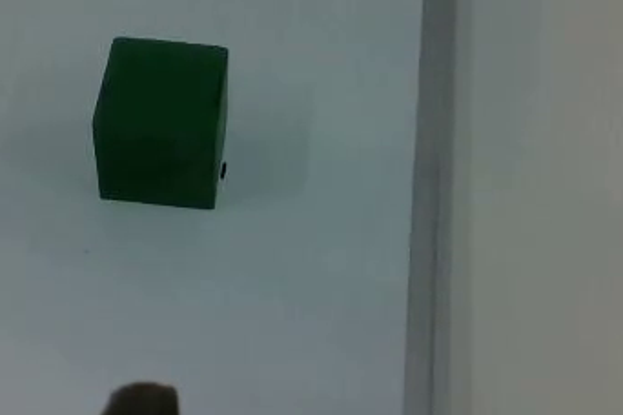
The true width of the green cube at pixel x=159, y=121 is five centimetres.
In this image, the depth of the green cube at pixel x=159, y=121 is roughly forty-three centimetres.
